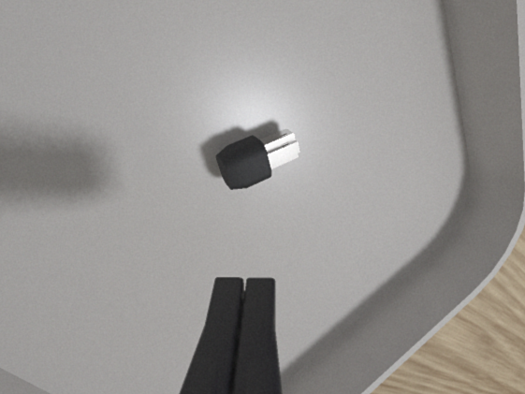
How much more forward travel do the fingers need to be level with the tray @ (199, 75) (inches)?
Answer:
2.5 inches in the pointing direction.
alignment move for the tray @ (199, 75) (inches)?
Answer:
Correction is 0.8 inches left and 1.9 inches up.
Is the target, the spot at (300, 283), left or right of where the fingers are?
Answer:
Right, judging by the image.
